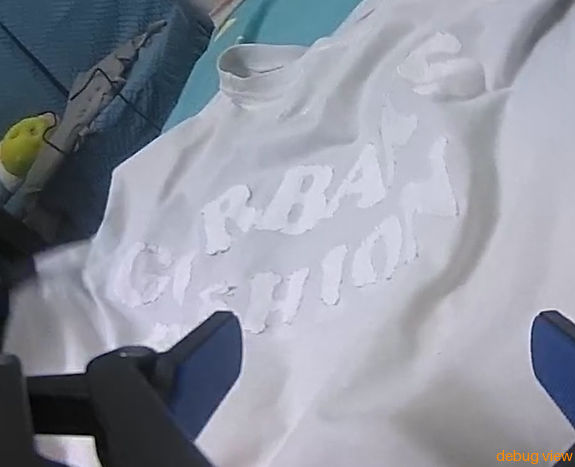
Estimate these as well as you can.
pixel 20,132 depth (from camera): 1.235m.
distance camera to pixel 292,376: 0.303m.
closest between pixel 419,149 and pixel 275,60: Pixel 419,149.
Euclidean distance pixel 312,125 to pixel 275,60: 0.193m.
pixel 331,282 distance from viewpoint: 0.323m.
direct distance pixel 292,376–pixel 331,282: 0.054m.
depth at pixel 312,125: 0.400m.
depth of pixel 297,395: 0.292m.
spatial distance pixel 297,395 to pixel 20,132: 1.143m.
